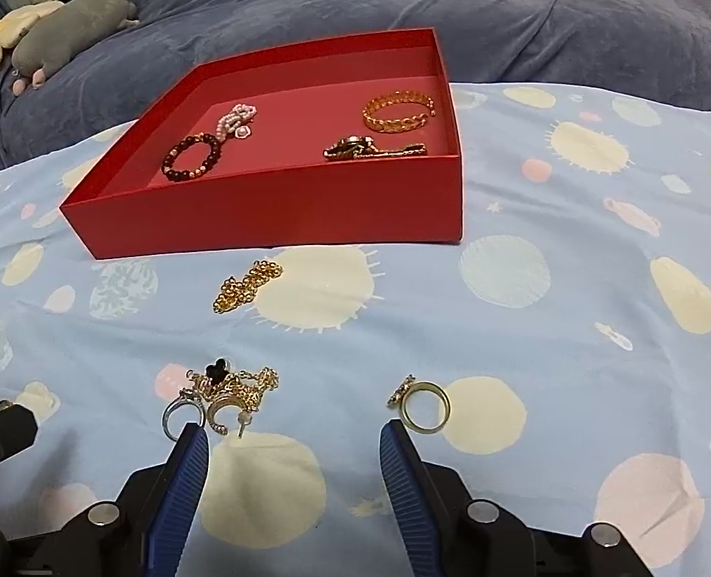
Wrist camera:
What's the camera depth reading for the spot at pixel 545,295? 18.9 centimeters
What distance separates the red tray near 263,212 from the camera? 21.5 centimeters
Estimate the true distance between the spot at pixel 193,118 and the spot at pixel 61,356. 27.3 centimeters
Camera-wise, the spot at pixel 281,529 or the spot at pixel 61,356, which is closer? The spot at pixel 281,529
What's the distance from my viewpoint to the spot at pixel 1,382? 19.3 centimeters
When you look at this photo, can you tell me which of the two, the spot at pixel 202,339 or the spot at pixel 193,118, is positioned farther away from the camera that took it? The spot at pixel 193,118
